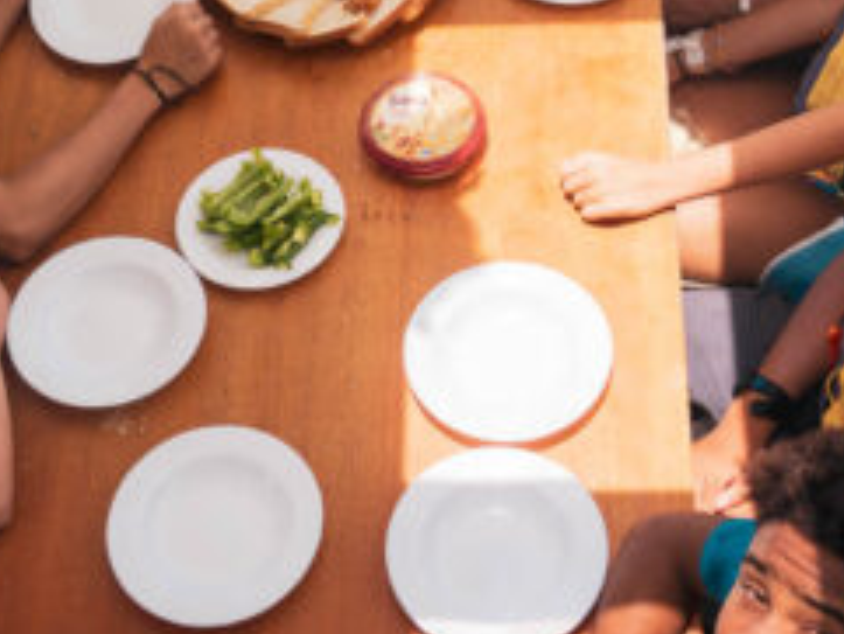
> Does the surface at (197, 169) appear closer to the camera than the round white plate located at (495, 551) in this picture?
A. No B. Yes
A. No
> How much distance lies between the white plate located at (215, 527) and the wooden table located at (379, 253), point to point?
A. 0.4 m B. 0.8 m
A. 0.4 m
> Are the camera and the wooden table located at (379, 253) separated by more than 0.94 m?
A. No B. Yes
B. Yes
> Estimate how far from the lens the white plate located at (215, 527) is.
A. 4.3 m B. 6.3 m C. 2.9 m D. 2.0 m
D. 2.0 m
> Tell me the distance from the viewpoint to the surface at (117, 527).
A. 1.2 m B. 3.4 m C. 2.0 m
C. 2.0 m
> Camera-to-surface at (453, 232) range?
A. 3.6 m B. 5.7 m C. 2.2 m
C. 2.2 m
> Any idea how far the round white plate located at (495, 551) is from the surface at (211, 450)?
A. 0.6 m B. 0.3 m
B. 0.3 m
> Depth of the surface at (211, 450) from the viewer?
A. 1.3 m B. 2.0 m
B. 2.0 m
